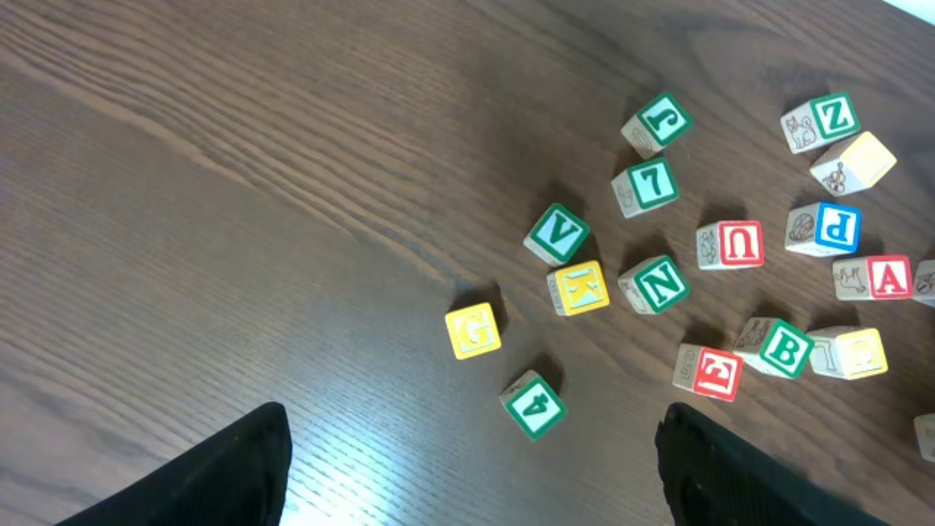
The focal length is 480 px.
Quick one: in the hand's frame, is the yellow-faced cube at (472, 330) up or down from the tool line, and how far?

The up/down offset of the yellow-faced cube at (472, 330) from the tool axis, in the gripper's frame, is 10.0 centimetres down.

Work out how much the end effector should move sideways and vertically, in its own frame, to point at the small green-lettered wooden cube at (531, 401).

Move the gripper 3.8 centimetres right and 13.8 centimetres down.

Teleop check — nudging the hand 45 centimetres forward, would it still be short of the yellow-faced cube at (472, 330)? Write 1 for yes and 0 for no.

0

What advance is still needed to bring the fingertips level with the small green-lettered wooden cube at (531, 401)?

That'd be 16.1 centimetres.

